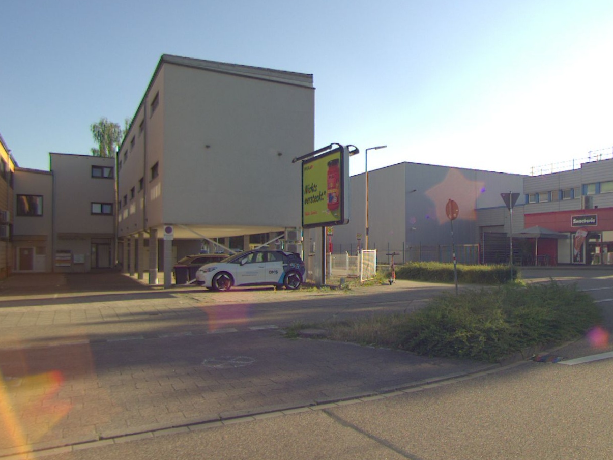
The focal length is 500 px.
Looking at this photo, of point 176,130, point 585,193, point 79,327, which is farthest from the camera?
point 585,193

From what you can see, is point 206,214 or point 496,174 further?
point 496,174

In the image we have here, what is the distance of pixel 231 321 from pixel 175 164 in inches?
568

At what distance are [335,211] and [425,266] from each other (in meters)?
7.32

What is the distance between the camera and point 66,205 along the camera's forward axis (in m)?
44.0

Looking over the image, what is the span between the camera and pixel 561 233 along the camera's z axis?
1342 inches

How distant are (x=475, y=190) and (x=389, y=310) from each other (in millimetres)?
51394

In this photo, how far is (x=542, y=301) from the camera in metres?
9.53

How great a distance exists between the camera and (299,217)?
82.6ft

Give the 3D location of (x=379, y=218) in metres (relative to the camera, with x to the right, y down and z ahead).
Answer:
(8.59, -1.36, 58.14)

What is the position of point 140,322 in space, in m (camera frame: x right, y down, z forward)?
(-3.03, 1.65, 9.69)

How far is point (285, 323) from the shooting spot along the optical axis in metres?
9.60

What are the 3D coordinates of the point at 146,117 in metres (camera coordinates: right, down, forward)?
(-7.97, -5.43, 26.57)

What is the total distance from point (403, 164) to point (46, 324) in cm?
4787

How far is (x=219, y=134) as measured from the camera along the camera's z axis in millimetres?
23646

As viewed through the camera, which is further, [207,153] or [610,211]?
[610,211]

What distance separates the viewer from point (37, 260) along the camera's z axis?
43.1m

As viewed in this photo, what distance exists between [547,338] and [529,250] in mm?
31922

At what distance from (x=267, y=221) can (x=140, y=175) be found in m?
7.43

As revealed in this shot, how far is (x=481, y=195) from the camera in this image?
58767 mm

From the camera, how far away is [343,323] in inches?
373

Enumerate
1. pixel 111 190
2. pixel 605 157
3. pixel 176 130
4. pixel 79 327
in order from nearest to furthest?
pixel 79 327, pixel 176 130, pixel 605 157, pixel 111 190

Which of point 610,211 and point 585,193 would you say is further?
point 585,193
